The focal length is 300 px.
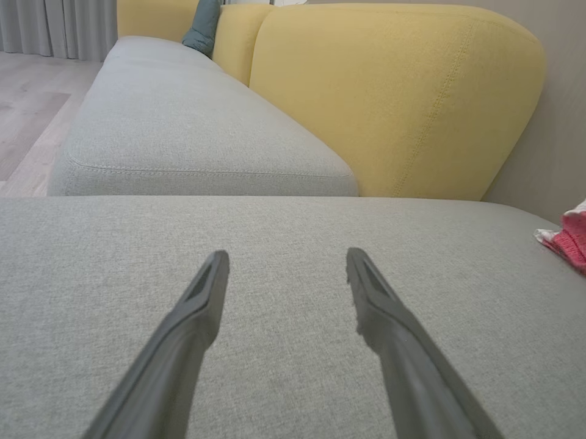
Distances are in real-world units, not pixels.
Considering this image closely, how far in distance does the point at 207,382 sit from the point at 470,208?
496 millimetres

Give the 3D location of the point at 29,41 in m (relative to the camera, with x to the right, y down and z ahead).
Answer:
(-2.387, -1.622, 2.583)

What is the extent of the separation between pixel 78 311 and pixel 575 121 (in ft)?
2.87

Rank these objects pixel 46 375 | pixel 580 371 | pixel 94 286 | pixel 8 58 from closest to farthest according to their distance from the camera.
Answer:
1. pixel 46 375
2. pixel 94 286
3. pixel 580 371
4. pixel 8 58

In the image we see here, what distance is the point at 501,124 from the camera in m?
0.61

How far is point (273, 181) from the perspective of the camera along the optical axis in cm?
54.1

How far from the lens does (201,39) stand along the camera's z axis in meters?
2.00

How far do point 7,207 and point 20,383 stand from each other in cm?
19.0

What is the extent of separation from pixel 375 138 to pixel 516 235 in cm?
34.3

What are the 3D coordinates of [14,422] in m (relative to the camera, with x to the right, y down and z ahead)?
(-0.120, 0.087, 0.115)

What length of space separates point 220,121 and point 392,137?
35.5 cm

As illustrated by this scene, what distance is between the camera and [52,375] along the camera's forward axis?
0.13 metres

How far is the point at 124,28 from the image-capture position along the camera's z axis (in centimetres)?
217.2

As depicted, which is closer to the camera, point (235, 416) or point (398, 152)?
point (235, 416)

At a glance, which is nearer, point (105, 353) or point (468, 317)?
point (105, 353)

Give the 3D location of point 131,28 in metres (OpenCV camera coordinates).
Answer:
(-1.190, -1.415, 2.177)

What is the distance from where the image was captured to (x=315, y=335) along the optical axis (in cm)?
18.9

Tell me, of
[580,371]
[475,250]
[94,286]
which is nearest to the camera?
[94,286]

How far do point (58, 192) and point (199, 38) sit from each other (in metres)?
2.00

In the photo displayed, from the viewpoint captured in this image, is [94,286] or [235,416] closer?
[235,416]

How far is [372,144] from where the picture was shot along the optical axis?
2.201ft

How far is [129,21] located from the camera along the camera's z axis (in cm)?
215.6

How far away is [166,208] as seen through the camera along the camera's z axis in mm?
297
